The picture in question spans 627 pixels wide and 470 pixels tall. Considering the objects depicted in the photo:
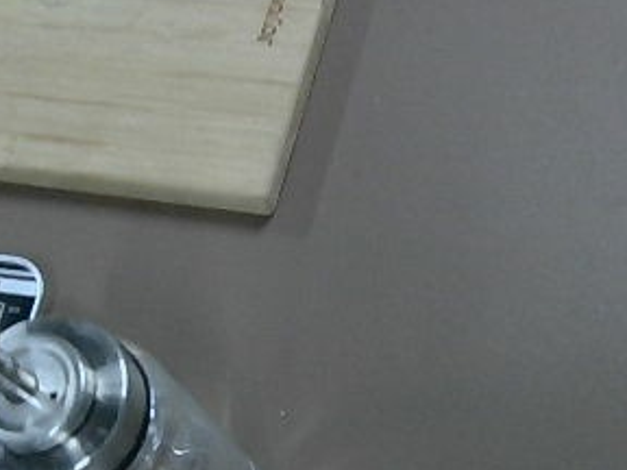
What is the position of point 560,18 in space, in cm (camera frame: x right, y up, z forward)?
(11.9, 10.3, 49.3)

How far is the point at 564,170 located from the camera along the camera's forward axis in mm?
455

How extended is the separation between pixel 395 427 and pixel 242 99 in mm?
176

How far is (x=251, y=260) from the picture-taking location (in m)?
0.47

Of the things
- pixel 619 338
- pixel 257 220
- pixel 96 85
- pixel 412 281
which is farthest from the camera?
pixel 96 85

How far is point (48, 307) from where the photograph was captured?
1.565ft

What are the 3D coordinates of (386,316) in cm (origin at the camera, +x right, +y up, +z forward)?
(3.2, -3.6, 43.9)

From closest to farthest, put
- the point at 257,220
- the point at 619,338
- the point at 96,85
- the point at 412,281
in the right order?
the point at 619,338, the point at 412,281, the point at 257,220, the point at 96,85

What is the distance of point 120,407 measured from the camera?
26.8 centimetres

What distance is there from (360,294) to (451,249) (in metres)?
0.04

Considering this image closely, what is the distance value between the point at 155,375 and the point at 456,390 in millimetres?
164

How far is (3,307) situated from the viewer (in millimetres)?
458

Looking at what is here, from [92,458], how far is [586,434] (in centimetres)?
21.7

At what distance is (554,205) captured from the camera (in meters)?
0.45

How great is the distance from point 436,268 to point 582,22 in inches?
5.67

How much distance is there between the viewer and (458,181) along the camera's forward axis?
0.46m

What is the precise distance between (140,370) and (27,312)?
0.618 ft

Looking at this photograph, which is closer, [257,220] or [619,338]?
[619,338]

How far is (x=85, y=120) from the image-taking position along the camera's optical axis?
503 mm

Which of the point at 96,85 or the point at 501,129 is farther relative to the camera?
the point at 96,85

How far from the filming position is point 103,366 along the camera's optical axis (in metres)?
0.27

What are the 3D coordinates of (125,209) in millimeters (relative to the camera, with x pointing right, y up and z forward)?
(-91, 12, 494)
